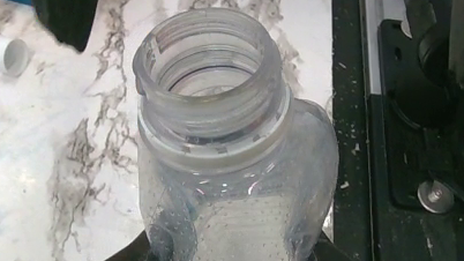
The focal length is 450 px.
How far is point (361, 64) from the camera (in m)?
0.441
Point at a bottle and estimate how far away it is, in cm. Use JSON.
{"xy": [238, 155], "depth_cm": 8.6}
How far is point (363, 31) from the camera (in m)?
0.457
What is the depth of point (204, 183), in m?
0.089
